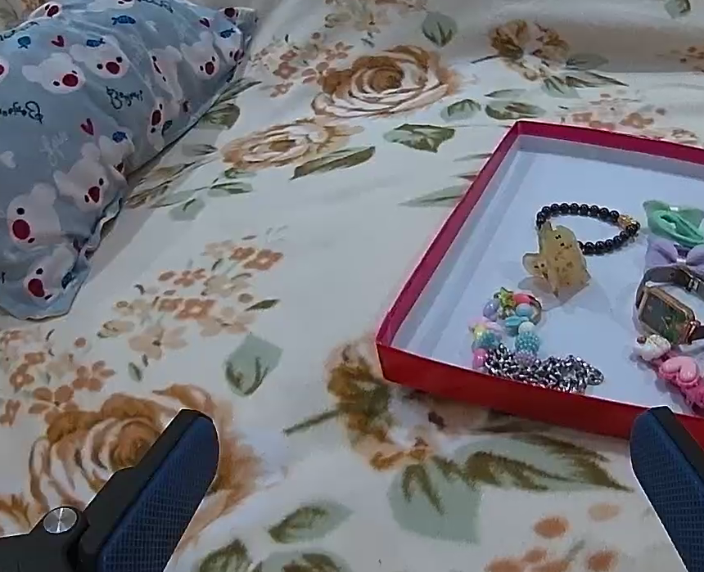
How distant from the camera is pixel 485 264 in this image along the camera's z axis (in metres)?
0.318

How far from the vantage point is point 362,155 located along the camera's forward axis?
20.43 inches

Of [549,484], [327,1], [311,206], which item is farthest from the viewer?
[327,1]

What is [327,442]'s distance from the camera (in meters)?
0.266

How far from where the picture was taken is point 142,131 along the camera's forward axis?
0.563 meters

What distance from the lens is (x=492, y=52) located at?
22.67 inches

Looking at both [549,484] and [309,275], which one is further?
[309,275]

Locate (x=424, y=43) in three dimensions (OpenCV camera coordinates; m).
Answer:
(0.086, -0.311, 0.591)

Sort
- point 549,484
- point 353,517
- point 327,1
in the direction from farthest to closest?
point 327,1
point 353,517
point 549,484

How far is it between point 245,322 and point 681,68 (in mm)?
606

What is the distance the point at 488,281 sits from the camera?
30.5 cm

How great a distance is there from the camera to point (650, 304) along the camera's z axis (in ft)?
0.793

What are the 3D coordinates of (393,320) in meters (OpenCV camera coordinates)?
(0.021, 0.018, 0.262)

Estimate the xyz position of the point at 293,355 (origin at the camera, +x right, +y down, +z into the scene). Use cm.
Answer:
(-3.7, 4.4, 31.6)

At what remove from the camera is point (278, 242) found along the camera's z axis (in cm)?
41.6

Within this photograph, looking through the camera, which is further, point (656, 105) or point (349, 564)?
point (656, 105)

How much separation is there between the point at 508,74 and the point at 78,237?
0.536 m

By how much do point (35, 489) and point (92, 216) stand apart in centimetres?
31.0

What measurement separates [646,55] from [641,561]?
612mm

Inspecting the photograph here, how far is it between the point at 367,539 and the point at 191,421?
13.0 centimetres

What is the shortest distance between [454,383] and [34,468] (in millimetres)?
291

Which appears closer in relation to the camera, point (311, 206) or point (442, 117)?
point (311, 206)

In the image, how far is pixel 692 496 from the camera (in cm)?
7.2
